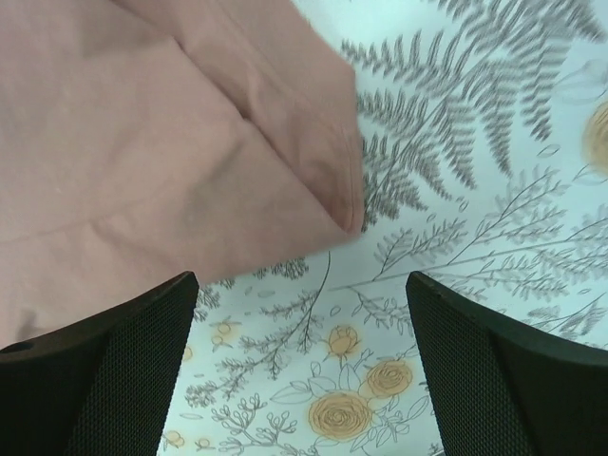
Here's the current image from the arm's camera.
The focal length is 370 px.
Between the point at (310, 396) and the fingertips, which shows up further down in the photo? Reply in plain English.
In the photo, the point at (310, 396) appears further down.

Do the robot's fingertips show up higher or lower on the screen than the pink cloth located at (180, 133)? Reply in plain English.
In the camera image, the robot's fingertips appear lower than the pink cloth located at (180, 133).

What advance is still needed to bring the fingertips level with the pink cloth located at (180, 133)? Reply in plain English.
For the fingertips to be even with the pink cloth located at (180, 133), the arm must advance 66 mm.

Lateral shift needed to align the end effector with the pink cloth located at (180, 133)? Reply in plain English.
The sideways correction needed to align the end effector with the pink cloth located at (180, 133) is 57 mm to the left.

